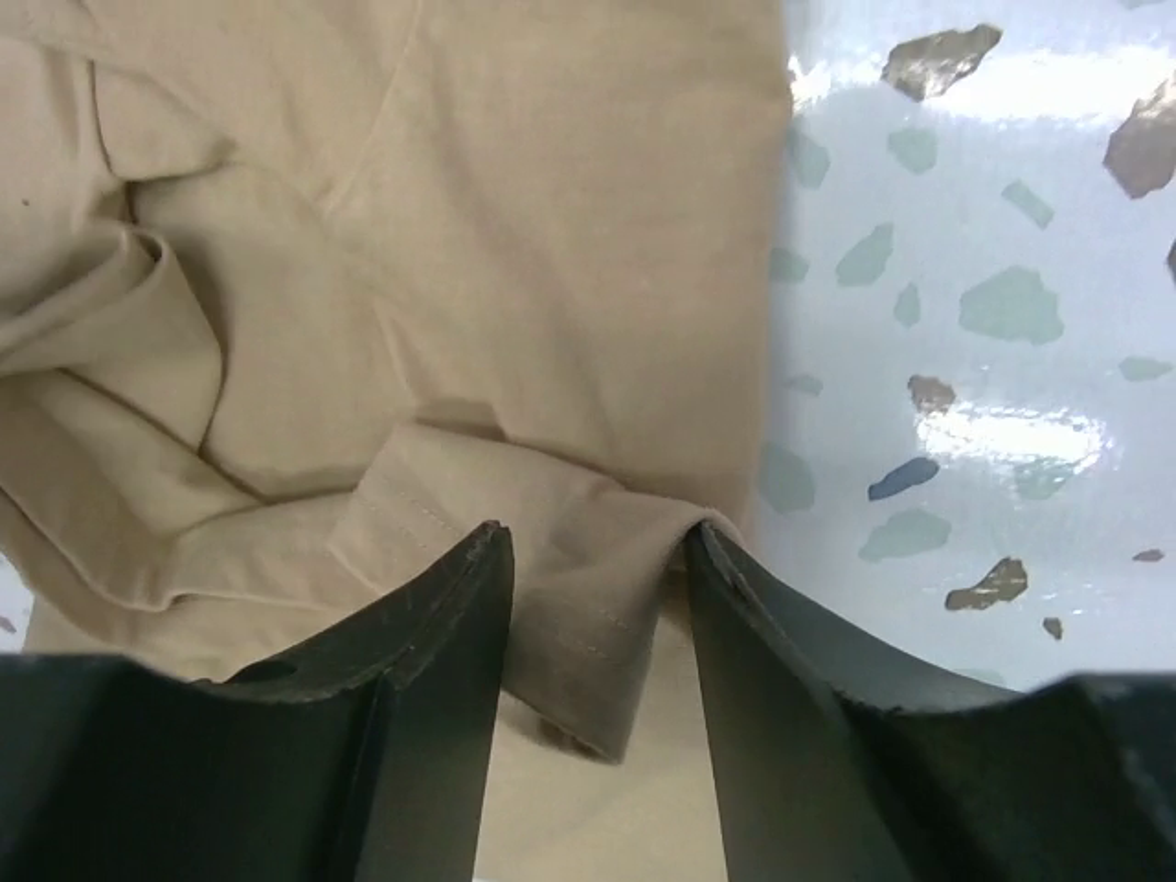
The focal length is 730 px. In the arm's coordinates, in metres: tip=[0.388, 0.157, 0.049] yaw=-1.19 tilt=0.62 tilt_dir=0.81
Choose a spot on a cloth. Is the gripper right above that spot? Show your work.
Cloth: pixel (373, 276)
Spot straight below the gripper: (605, 526)
Gap right in the image ≈ -0.062 m
Gap up in the image ≈ 0.051 m
Image right, in the arm's axes = (cos(yaw), sin(yaw)) = (cos(-1.19), sin(-1.19)) = (0.372, -0.928)
Image up, in the arm's axes = (-sin(yaw), cos(yaw)) = (0.928, 0.372)
Move = gap right × image right + gap up × image up = -0.062 × (0.372, -0.928) + 0.051 × (0.928, 0.372) = (0.024, 0.077) m
Target = tip + move = (0.388, 0.157) + (0.024, 0.077) = (0.412, 0.234) m
Length of the move = √(0.024² + 0.077²) = 0.081 m
Lined up (within 0.02 m)? 0.081 ≥ 0.02, so no
